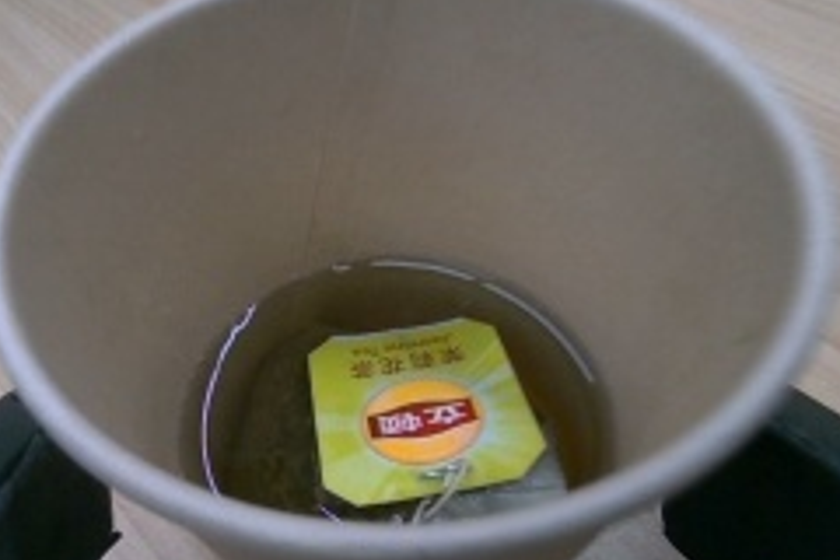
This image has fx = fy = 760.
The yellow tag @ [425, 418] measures 1.0 in across.
